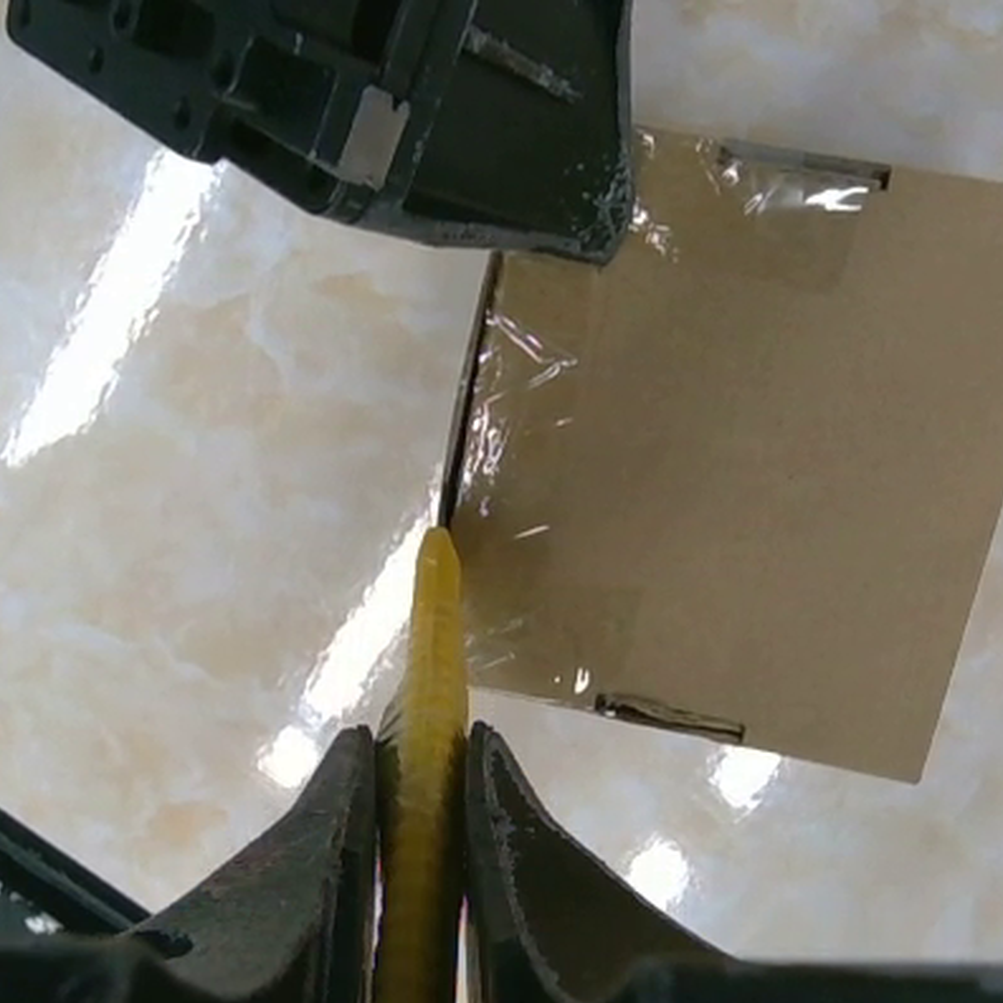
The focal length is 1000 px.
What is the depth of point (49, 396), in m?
0.263
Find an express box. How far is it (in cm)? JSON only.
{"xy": [786, 457], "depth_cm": 18.5}
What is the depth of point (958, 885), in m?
0.259
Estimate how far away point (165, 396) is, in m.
0.259
